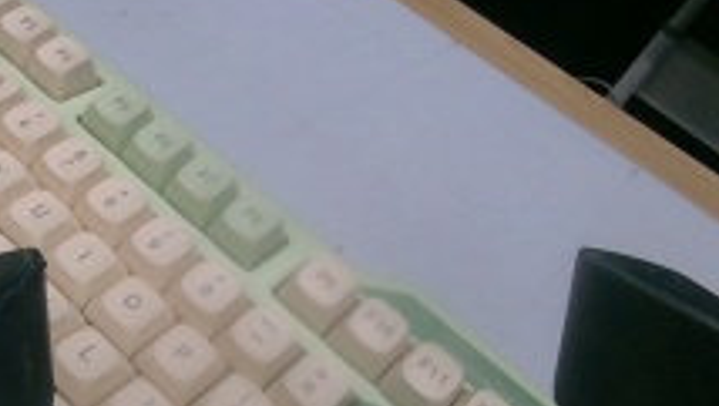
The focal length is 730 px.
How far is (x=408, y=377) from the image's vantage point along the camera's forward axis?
191mm

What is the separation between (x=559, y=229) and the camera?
34.0 centimetres

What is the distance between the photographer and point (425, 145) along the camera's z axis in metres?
0.35

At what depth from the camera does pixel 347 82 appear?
14.21 inches

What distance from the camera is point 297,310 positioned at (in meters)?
0.20

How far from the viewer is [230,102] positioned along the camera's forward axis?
0.31 m

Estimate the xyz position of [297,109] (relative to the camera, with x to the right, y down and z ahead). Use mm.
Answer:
(-29, -41, 330)

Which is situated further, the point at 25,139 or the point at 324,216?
the point at 324,216

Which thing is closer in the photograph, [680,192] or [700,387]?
[700,387]

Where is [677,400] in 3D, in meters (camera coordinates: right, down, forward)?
(0.035, 0.022, 0.085)

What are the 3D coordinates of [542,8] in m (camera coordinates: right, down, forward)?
(0.395, -0.428, 1.749)

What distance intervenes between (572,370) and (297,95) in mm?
252

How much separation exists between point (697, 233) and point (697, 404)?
1.076 feet

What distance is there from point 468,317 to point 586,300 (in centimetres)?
17.8

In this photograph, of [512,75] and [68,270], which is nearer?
[68,270]

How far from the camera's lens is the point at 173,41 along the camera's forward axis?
1.080 ft

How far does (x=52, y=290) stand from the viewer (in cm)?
17.3

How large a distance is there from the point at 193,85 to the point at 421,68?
0.14 meters

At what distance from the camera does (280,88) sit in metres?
0.34

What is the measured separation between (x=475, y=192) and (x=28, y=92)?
0.19 m

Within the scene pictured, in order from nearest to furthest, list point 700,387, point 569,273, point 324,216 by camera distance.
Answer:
1. point 700,387
2. point 324,216
3. point 569,273

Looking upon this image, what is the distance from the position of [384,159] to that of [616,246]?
0.11 metres

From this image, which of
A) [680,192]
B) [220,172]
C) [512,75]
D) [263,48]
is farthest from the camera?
[512,75]
